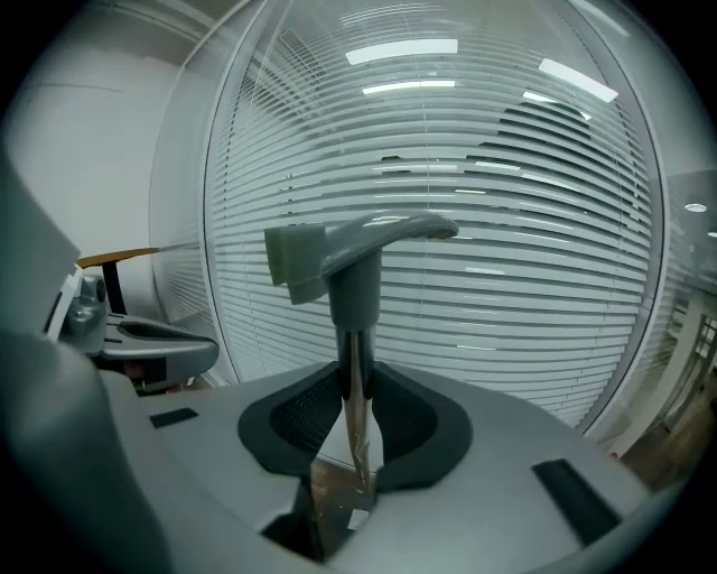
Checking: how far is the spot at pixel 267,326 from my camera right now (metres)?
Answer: 0.347 m.
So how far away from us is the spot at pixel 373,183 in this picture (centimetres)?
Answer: 20.7 cm.
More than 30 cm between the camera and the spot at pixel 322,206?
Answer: No.
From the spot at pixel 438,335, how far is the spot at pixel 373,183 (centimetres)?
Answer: 23.1 cm.
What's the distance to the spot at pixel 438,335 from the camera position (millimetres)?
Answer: 228 mm.
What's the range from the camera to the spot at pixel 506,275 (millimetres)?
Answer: 179 mm.
